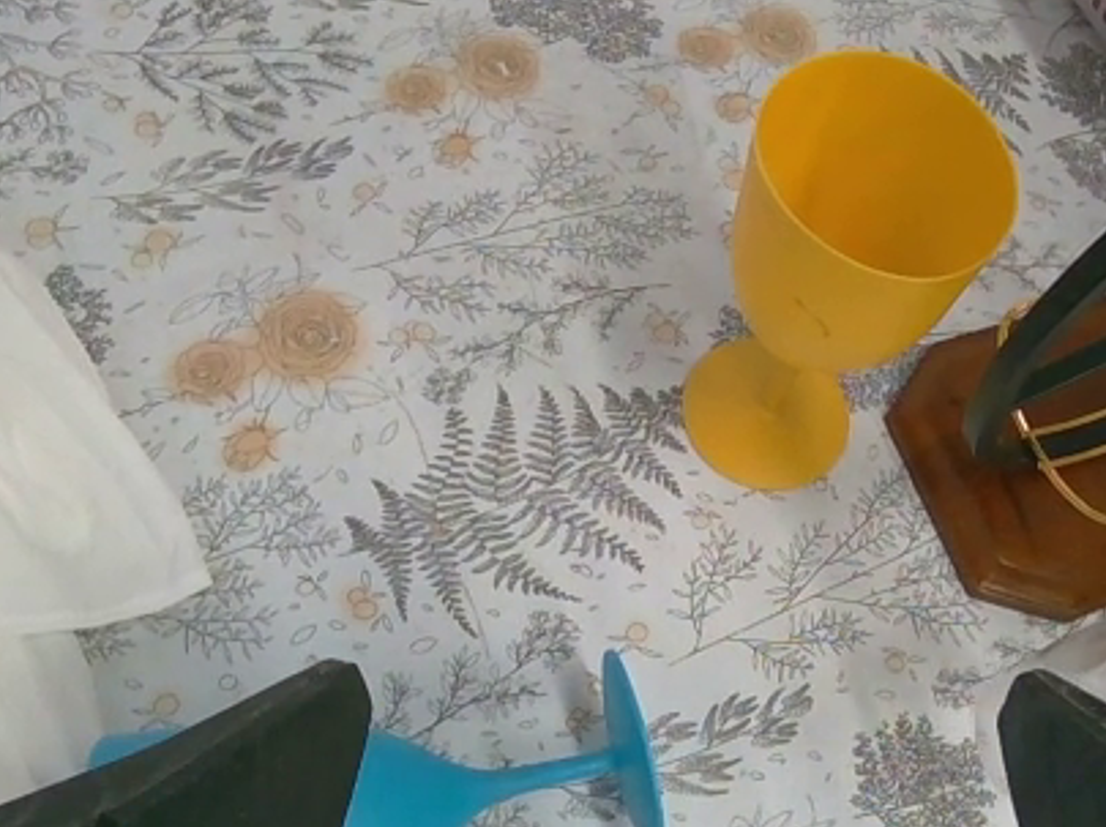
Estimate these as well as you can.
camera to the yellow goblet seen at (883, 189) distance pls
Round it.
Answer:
~36 centimetres
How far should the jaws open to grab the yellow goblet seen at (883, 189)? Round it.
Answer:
~7 centimetres
